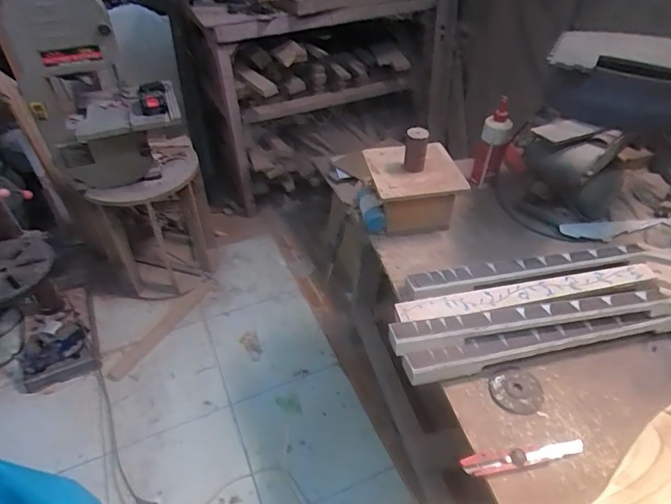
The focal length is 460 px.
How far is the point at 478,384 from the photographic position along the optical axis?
0.799m

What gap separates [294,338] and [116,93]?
101.7cm

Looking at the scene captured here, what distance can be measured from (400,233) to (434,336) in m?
0.338

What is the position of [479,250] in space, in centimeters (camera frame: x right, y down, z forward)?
(33.1, -0.3, 107.2)

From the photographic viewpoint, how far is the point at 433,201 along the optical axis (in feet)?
3.441

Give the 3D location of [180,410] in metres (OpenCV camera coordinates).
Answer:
(-0.515, 0.526, 1.542)

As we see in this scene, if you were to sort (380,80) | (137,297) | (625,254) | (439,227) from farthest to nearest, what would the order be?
(380,80) → (137,297) → (439,227) → (625,254)

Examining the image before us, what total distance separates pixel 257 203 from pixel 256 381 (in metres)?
0.970

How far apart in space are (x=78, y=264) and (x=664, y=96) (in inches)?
77.21

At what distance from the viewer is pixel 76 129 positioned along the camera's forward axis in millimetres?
1438

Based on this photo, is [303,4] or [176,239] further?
[176,239]

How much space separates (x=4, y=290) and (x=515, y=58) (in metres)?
1.998

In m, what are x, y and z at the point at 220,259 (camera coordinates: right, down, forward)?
(-0.514, 0.035, 2.079)

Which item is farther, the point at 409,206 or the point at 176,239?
the point at 176,239

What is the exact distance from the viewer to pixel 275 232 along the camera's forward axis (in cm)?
213.1

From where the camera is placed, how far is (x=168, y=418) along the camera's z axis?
1522 millimetres

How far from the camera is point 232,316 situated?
5.942 ft

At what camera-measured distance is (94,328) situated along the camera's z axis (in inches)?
66.31

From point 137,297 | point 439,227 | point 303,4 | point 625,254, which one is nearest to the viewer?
point 625,254

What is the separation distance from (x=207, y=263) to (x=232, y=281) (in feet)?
0.753

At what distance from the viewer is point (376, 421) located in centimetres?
158.7

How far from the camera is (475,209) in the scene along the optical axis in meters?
1.153

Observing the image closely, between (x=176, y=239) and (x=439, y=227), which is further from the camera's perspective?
(x=176, y=239)
